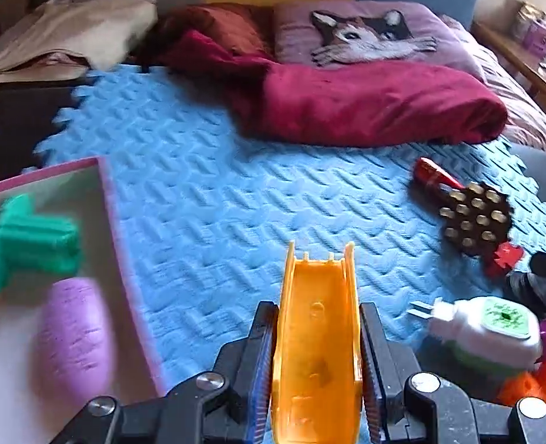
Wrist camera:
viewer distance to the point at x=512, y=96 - 56.2 cm
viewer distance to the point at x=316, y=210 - 28.6 cm
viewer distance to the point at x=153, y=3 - 63.9 cm
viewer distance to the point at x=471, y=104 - 33.9 cm
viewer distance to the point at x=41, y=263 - 19.4 cm
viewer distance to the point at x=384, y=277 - 25.2 cm
